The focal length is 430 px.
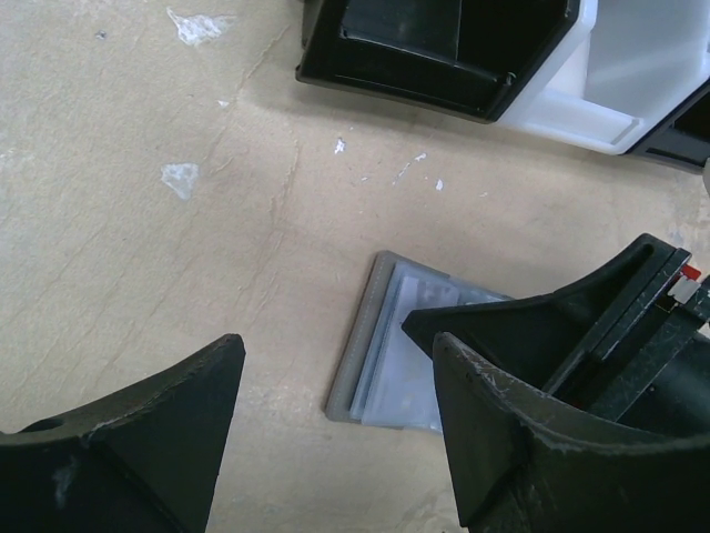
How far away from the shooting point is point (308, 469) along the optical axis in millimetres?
254

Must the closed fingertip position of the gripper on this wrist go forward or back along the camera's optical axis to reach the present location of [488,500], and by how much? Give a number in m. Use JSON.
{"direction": "back", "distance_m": 0.060}

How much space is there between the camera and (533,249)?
31.6 cm

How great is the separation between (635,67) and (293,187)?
9.75 inches

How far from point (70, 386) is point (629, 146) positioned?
1.193 ft

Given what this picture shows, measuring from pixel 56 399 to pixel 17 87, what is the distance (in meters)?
0.133

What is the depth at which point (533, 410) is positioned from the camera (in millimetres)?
82

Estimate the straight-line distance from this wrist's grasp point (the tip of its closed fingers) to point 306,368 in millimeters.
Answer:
104

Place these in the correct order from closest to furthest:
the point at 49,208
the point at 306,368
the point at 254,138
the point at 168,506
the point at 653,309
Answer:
the point at 168,506
the point at 653,309
the point at 49,208
the point at 254,138
the point at 306,368

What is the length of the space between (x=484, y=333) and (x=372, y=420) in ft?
0.307

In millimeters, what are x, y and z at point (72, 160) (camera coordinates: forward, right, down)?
(184, -124, -47)

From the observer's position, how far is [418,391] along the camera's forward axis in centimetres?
26.8

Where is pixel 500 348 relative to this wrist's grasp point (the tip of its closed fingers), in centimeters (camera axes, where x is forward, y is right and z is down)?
(4.9, 7.2, 1.1)

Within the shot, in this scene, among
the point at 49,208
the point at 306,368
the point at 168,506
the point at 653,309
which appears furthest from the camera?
the point at 306,368

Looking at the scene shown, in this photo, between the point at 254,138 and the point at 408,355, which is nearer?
the point at 254,138

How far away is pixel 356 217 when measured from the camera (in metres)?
0.249

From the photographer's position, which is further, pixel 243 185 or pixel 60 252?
pixel 243 185

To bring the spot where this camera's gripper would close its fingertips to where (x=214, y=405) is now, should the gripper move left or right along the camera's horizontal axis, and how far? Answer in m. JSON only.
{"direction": "left", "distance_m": 0.031}

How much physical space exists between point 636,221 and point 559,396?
0.269m

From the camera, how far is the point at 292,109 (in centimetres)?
22.4

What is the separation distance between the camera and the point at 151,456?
80mm

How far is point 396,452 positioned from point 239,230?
0.175 metres

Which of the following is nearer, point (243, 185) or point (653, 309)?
point (653, 309)

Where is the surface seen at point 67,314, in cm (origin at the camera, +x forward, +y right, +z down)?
(19.0, -13.0, 2.0)

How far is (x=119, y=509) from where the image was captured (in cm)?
6.9

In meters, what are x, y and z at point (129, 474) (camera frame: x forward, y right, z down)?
(0.072, -0.039, 0.034)

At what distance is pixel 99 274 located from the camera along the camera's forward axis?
7.61 inches
